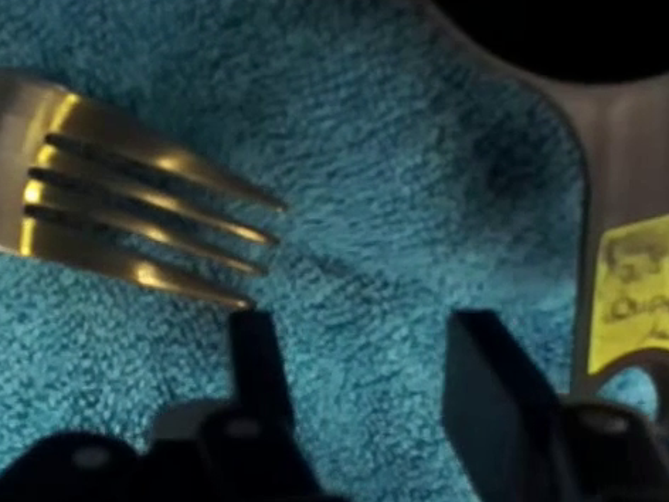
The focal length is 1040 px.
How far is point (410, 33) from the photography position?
179 millimetres

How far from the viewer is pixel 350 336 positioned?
0.632ft

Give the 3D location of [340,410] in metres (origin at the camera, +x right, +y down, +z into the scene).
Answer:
(0.001, 0.030, 0.196)

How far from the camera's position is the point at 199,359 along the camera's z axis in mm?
184

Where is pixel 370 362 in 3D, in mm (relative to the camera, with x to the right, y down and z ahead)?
(6, 21, 194)

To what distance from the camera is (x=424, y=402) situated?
200 mm

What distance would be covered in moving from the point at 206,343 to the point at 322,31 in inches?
2.26

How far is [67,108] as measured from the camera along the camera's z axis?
0.537 ft

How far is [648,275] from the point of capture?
176 millimetres

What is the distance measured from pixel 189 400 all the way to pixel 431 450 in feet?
0.16

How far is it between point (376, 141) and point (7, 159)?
0.205ft

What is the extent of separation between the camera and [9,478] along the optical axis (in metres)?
0.11

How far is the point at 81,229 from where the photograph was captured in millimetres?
169

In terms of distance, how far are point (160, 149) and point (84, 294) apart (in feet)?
0.09

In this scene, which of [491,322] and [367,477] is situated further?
[367,477]

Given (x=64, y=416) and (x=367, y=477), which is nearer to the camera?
(x=64, y=416)

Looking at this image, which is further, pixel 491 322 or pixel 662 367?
pixel 662 367

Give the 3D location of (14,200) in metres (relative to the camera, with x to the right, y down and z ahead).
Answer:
(-0.052, -0.008, 0.164)

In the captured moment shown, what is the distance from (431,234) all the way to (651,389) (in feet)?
0.18

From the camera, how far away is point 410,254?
0.19 metres

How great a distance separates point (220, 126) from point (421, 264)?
0.04m
